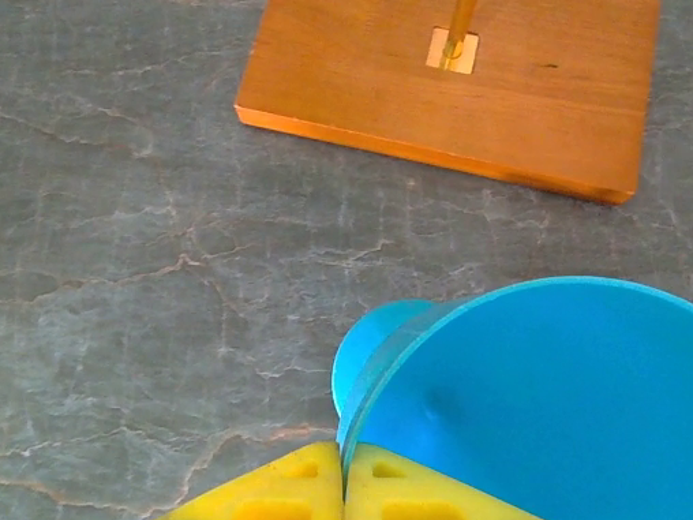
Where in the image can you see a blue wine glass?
[576, 426]

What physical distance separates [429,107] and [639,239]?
0.13 meters

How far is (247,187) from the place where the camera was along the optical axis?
0.29 meters

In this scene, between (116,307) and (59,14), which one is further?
(59,14)

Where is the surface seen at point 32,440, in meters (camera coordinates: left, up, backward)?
(0.158, -0.090, -0.264)

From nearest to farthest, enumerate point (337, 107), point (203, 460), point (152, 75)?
point (203, 460) < point (337, 107) < point (152, 75)

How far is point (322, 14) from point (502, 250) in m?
0.16

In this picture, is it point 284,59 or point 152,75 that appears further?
point 152,75

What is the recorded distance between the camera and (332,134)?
0.940 ft

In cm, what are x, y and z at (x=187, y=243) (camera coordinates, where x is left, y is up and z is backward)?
(8.5, 0.9, -28.6)

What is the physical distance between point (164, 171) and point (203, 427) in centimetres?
14.0

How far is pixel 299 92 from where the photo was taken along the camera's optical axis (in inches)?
11.23

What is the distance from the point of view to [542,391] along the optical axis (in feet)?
0.41

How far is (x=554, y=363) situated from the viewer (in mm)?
122

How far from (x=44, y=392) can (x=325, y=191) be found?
178 mm

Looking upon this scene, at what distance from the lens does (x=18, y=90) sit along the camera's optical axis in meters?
0.31

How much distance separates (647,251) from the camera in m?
0.28

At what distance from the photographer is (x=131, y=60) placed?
313 mm
